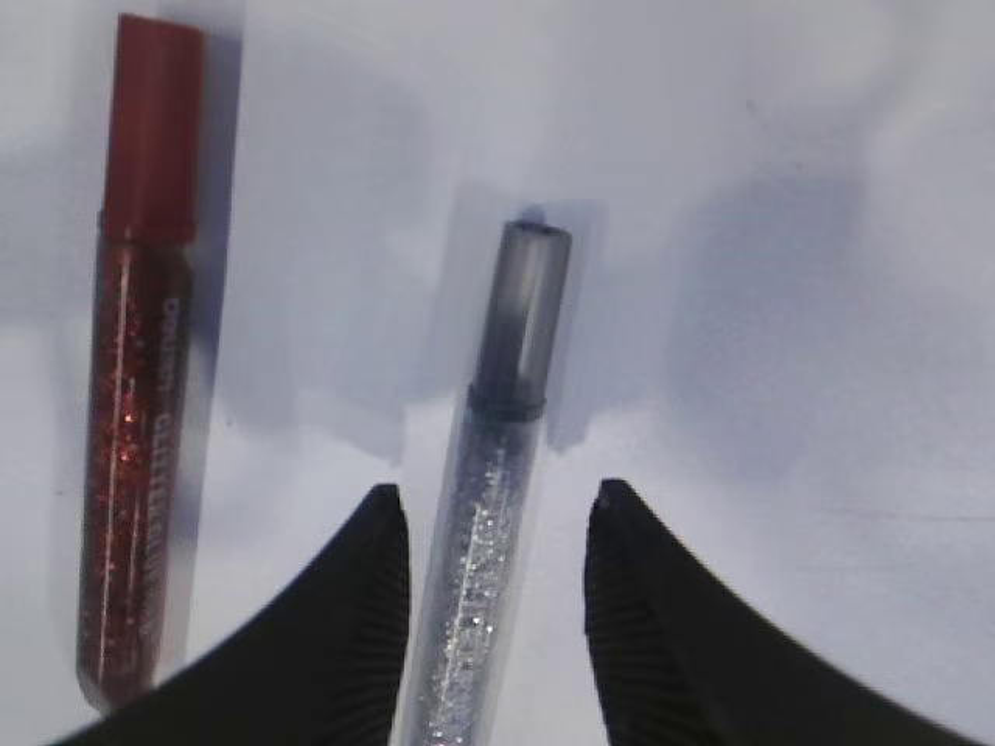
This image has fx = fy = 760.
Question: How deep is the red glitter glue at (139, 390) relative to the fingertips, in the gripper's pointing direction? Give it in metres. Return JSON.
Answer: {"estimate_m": 0.014}

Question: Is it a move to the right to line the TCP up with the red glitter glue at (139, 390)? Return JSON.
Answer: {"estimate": false}

